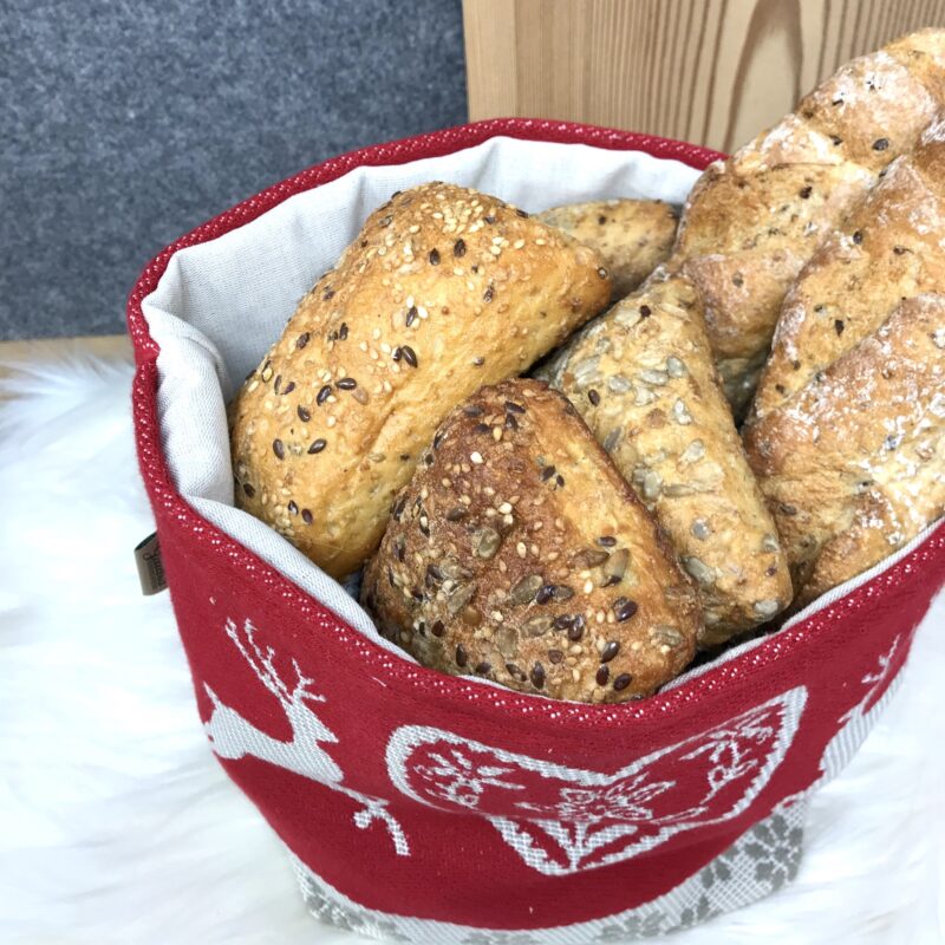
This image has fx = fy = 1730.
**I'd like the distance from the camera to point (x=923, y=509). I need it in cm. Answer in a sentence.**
Relative to the camera, point (x=923, y=509) sits at a depth of 55.6 centimeters.

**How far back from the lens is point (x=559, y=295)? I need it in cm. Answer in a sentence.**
Point (x=559, y=295) is at a depth of 58.0 centimeters.

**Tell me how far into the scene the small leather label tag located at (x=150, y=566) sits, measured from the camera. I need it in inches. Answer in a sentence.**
In camera coordinates, the small leather label tag located at (x=150, y=566) has a depth of 23.9 inches.

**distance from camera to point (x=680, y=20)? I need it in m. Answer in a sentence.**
Looking through the camera, point (x=680, y=20) is about 0.793 meters away.

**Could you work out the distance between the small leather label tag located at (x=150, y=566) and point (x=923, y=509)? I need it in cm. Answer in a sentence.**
The small leather label tag located at (x=150, y=566) and point (x=923, y=509) are 26.4 centimeters apart.

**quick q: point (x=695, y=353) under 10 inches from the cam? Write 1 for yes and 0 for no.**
0

